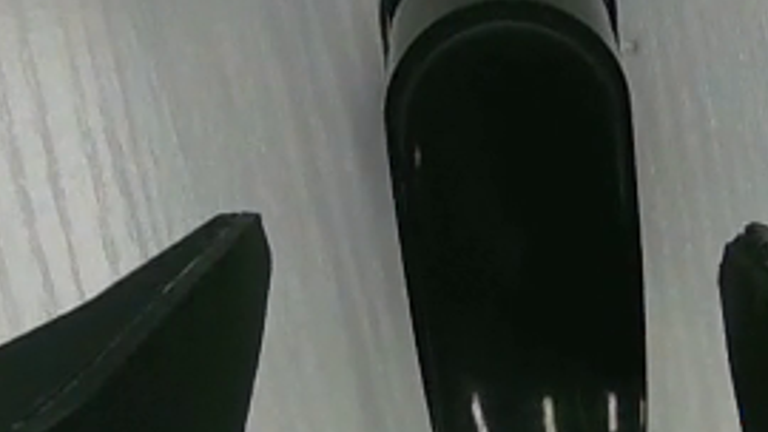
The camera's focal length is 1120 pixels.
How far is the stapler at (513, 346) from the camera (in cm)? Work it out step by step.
Actual size: about 2.7 cm
Edges: (416, 355), (642, 335)
Size in the image = sqrt((642 - 416)^2 + (355 - 335)^2) = 227 px
Depth = focal length * actual size / size in the image = 1120 * 2.7 / 227 = 13.3 cm
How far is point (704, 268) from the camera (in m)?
0.18
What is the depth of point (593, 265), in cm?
12.6
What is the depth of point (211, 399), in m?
0.12
